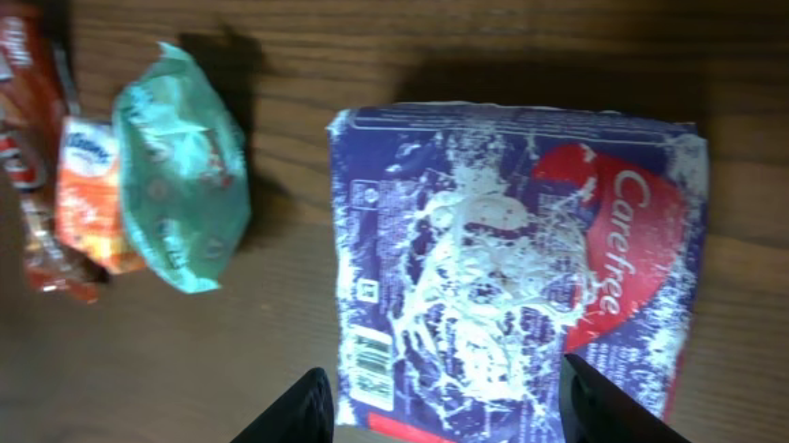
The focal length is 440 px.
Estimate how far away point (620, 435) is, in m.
0.06
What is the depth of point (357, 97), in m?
0.20
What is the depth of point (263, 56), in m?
0.21
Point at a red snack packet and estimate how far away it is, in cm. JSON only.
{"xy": [62, 269], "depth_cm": 27.2}
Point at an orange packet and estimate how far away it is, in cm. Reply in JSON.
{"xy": [89, 225], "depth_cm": 22.9}
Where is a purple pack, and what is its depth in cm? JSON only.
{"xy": [519, 211], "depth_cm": 12.7}
